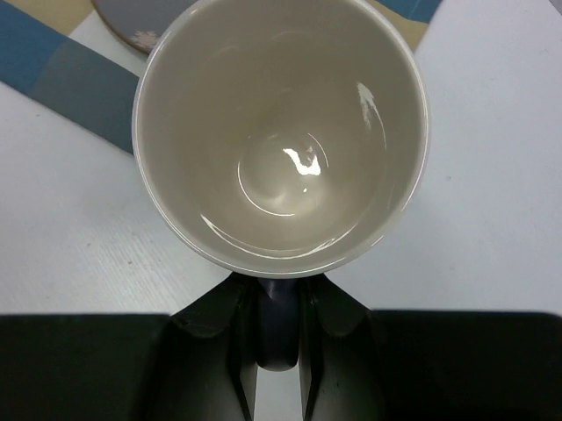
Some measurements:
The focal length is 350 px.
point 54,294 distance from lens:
11.4in
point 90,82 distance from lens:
12.3in
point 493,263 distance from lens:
12.5in
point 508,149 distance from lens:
13.2in
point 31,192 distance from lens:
11.9in
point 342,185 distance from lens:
5.3in
